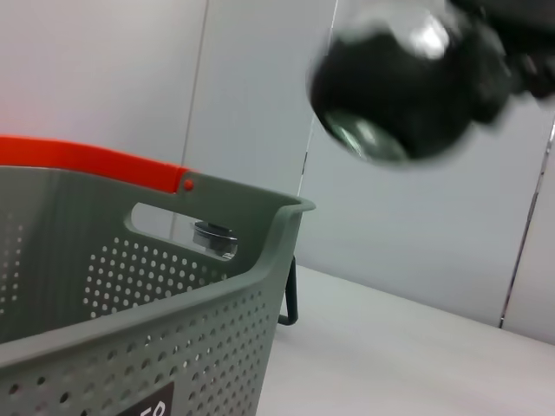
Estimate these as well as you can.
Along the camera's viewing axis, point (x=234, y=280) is 27.4 cm out.
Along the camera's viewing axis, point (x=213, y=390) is 28.7 cm out.
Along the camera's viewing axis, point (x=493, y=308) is 83.8 cm out.
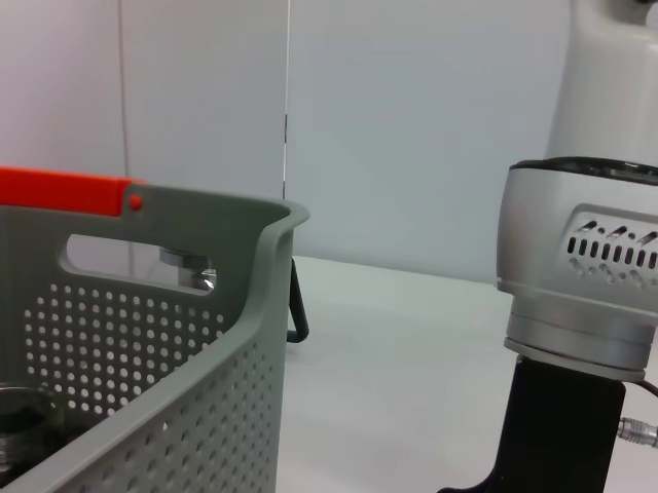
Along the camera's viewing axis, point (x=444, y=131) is 83.6 cm out.
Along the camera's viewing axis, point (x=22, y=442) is 38.2 cm out.
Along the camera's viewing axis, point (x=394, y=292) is 79.1 cm out.
